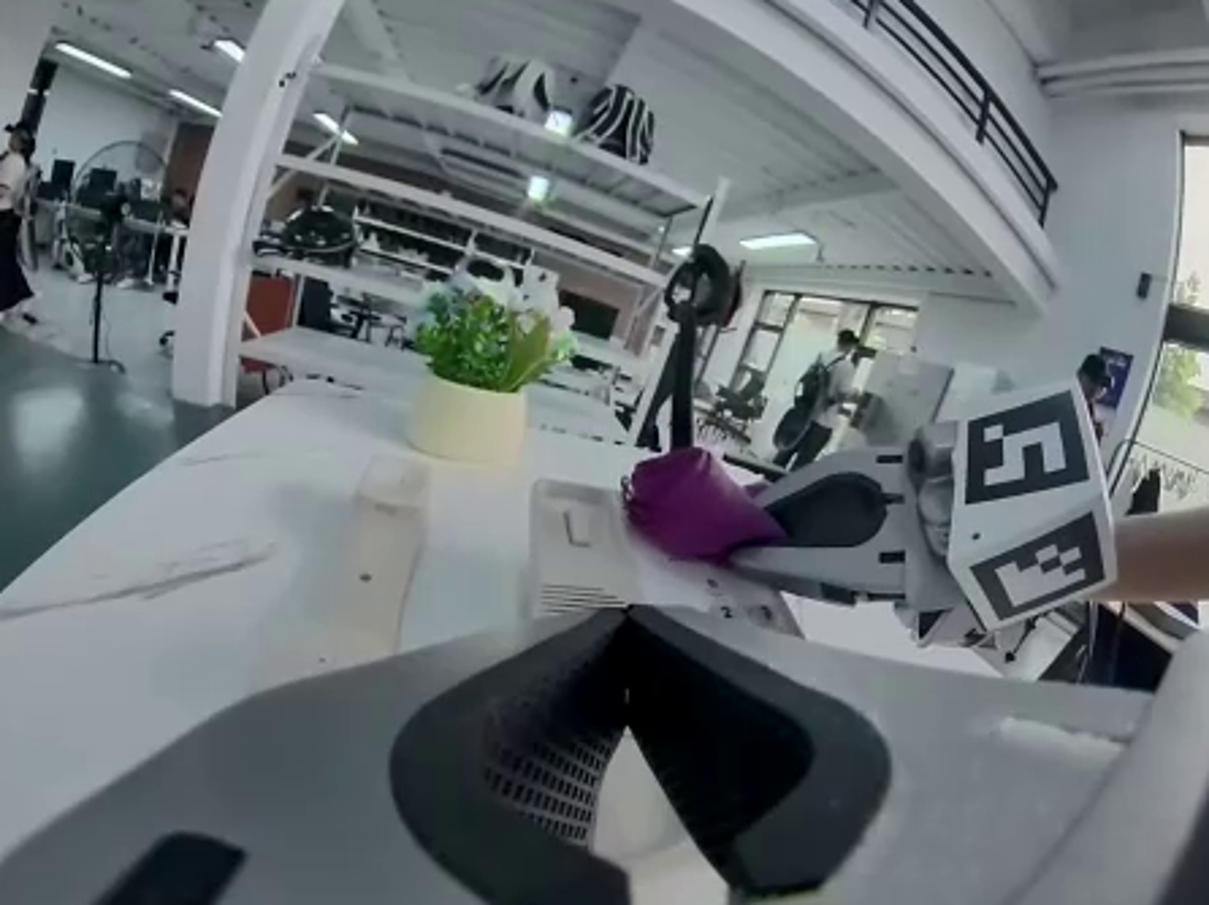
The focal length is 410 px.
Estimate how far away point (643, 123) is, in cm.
165.8
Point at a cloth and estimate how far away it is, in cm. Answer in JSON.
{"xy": [695, 505], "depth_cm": 22.9}
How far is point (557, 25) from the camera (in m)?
2.017
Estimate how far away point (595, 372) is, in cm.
268.7
